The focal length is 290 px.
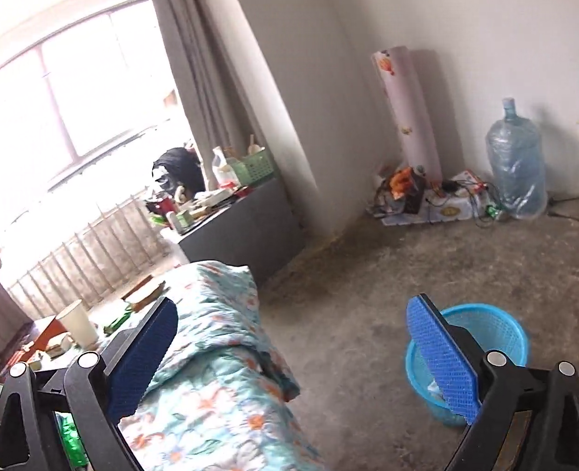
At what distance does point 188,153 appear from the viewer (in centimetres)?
169.6

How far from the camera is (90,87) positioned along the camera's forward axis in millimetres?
1869

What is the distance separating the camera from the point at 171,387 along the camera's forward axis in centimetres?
30.9

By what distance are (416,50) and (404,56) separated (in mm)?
163

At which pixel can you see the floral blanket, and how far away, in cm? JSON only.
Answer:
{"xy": [212, 404], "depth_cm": 27.2}

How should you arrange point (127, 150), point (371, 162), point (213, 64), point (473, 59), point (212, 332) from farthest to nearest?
point (127, 150) → point (371, 162) → point (213, 64) → point (473, 59) → point (212, 332)

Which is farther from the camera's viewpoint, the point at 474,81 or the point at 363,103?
the point at 363,103

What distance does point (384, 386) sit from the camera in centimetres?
67.8

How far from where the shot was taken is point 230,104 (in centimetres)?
142.8

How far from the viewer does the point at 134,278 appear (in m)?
2.246

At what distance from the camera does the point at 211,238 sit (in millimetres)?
1212

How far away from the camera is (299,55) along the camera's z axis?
3.926ft

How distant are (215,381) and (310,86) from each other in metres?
1.325

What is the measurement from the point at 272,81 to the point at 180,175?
0.790 meters

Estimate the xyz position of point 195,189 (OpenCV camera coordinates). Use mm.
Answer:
(-551, -265, 1593)

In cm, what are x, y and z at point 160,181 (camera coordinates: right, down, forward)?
(-79.3, -32.4, 161.2)

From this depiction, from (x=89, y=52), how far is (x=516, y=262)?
3.391m

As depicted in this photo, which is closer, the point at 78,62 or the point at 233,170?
the point at 233,170
